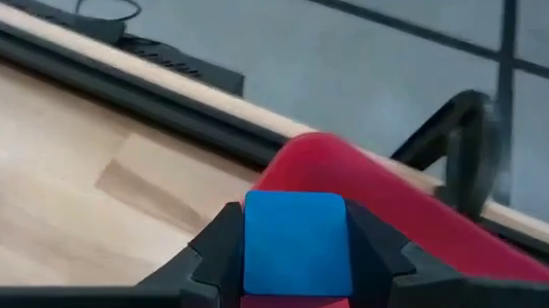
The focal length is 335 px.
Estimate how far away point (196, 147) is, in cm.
20.9
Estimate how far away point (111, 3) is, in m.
1.495
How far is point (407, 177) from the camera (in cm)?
20.0
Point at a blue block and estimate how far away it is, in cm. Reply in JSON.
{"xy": [295, 244], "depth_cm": 9.1}
